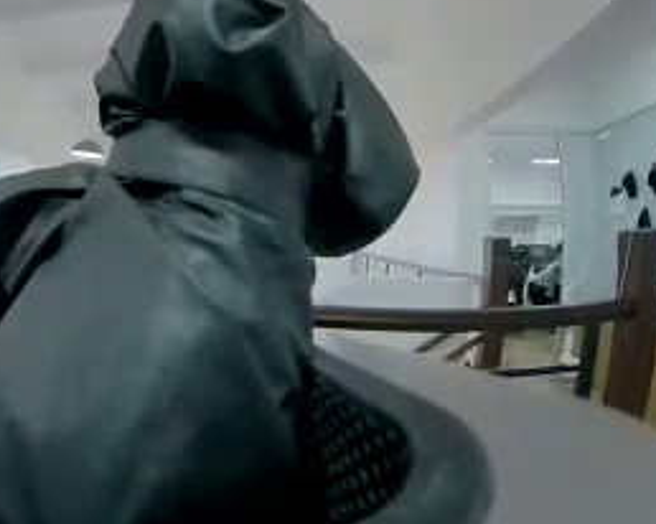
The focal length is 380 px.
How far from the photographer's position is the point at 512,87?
2235 mm

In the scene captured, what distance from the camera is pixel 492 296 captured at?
2.802 metres

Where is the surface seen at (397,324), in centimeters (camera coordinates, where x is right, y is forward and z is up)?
(23.1, 140.2, -20.6)

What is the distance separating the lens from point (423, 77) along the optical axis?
362.9 cm

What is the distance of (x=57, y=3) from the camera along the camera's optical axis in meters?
2.606

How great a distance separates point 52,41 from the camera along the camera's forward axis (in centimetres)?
331.6

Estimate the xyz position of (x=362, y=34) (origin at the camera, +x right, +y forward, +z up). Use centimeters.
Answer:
(57.5, 422.0, 259.4)

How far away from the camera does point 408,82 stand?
162.04 inches

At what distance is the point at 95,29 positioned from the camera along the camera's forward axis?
3224 millimetres

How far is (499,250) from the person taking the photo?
2763 millimetres

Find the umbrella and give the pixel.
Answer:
(171, 288)

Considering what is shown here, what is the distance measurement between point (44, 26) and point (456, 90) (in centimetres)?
433.1
